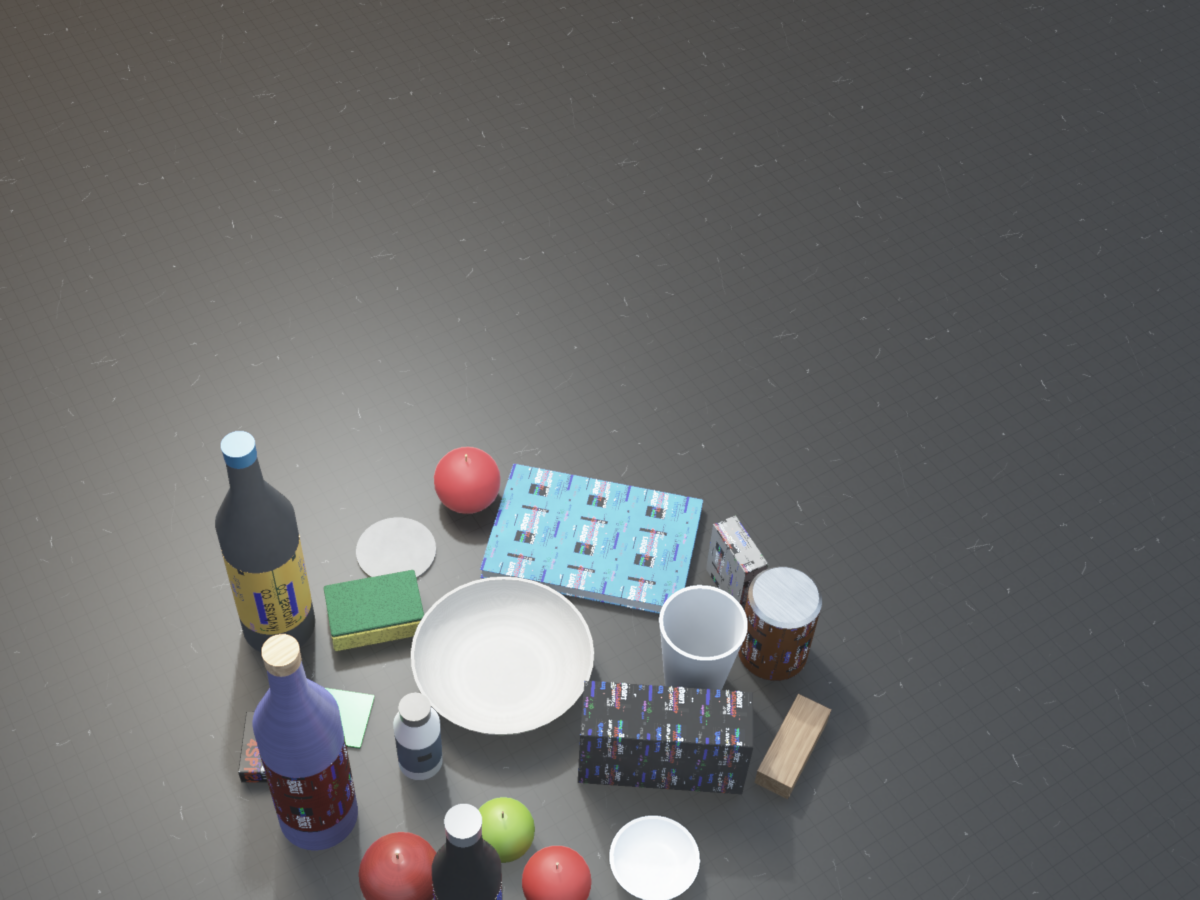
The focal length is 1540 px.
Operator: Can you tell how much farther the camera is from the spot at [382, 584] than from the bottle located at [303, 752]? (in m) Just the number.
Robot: 0.30
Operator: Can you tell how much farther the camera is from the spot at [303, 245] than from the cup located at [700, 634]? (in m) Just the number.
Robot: 0.39
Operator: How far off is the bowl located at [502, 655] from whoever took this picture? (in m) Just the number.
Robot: 1.61
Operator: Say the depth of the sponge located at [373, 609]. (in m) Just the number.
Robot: 1.60
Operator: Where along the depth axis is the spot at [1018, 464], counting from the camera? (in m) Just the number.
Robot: 1.80
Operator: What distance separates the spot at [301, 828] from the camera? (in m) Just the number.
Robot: 1.44
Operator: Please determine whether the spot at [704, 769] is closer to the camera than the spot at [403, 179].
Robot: Yes.
